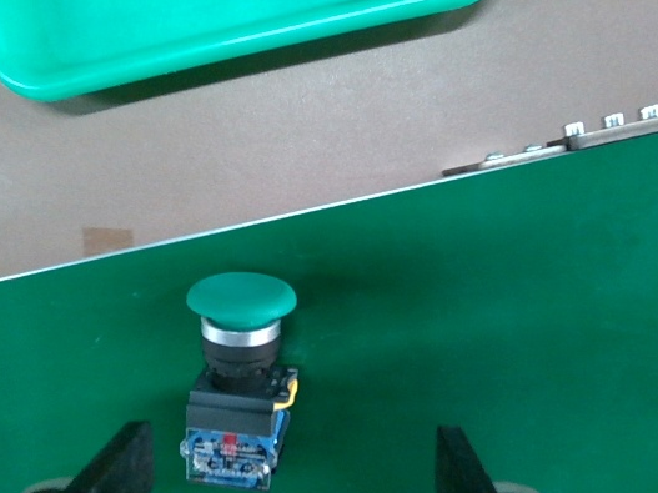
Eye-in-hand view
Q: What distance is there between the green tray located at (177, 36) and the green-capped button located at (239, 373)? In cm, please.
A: roughly 17.7 centimeters
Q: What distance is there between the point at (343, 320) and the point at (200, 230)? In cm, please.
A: roughly 11.2 centimeters
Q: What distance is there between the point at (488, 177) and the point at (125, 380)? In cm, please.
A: roughly 16.9 centimeters
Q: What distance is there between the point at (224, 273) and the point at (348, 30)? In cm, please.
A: roughly 12.5 centimeters
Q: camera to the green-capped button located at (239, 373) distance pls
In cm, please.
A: roughly 17.0 centimeters
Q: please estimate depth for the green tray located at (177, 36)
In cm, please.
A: roughly 24.9 centimeters
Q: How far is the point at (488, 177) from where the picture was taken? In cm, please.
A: roughly 18.1 centimeters
